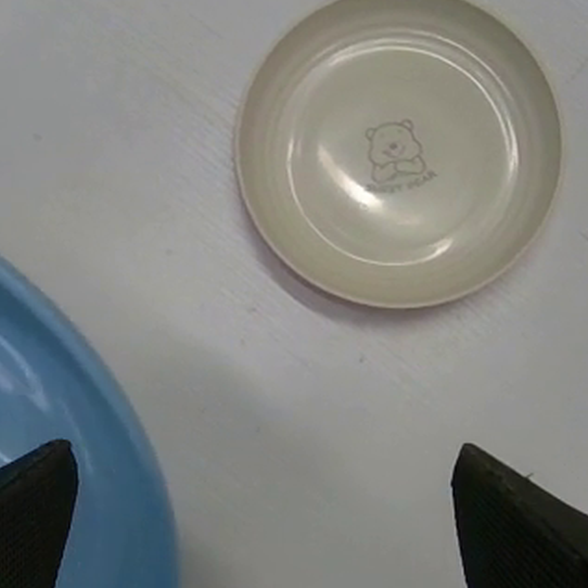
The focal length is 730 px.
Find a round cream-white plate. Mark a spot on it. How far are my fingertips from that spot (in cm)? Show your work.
Where the fingertips would meet: pixel (262, 457), depth ≈ 14.9 cm
Round cream-white plate: pixel (399, 143), depth ≈ 47.0 cm
Ahead = object depth − fingertip depth = 47.0 − 14.9 = 32.1 cm
Right of the fingertips ≈ 7.5 cm
Down from the fingertips ≈ -16.7 cm
Straight-line distance = √(ahead² + right² + down²) = √(32.1² + 7.5² + (-16.7)²) = 37.0 cm
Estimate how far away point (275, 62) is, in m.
0.460
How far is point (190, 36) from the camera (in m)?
0.474
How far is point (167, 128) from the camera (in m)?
0.473
